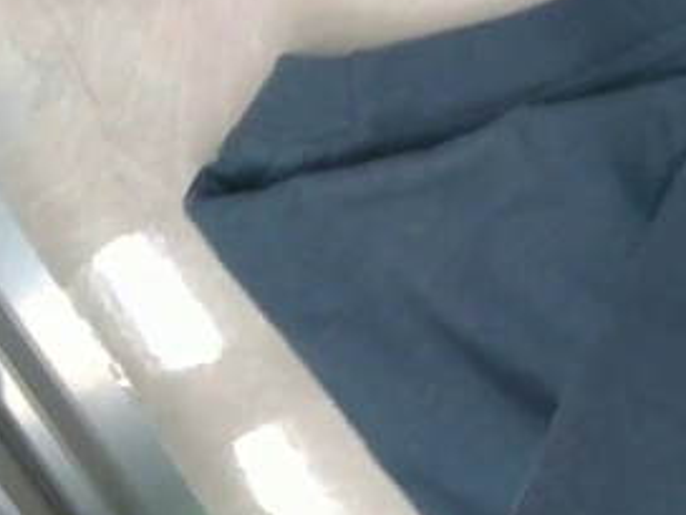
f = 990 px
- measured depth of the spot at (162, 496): 0.249 metres
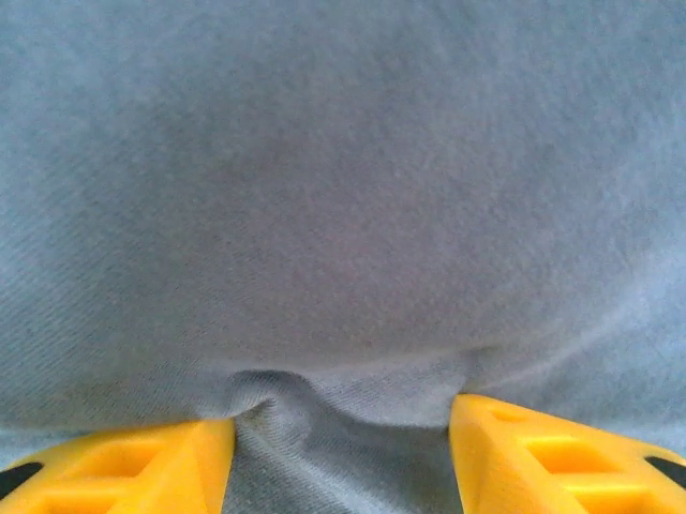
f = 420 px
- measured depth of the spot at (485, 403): 0.083 metres
